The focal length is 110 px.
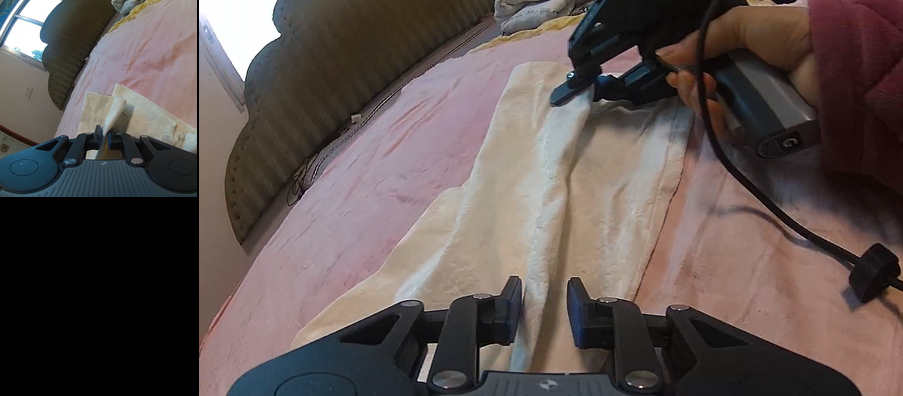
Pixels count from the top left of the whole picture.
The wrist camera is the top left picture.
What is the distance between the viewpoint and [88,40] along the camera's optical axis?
131.5cm

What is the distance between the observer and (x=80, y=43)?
130.1 centimetres

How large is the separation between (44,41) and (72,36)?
1.200 ft

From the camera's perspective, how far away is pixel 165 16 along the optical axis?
0.133 metres

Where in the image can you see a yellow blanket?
(129, 16)

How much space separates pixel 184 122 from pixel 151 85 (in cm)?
5.8

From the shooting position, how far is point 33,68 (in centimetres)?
130.9

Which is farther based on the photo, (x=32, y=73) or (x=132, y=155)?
(x=32, y=73)

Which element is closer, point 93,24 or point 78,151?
point 78,151

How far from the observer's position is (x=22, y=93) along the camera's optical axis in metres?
1.348

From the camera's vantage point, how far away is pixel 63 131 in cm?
47.6

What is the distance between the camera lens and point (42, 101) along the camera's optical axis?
1.435m

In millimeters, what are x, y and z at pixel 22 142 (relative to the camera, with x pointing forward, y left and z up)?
(1433, 1253, -700)

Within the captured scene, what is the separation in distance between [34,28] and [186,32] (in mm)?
1768

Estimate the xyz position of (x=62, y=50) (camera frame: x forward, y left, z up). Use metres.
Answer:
(1.278, 0.462, 0.598)

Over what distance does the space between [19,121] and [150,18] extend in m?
1.910

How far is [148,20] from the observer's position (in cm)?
18.7

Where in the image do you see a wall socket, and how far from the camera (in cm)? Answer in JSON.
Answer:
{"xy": [29, 91], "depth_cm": 136.5}

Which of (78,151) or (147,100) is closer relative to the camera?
(78,151)
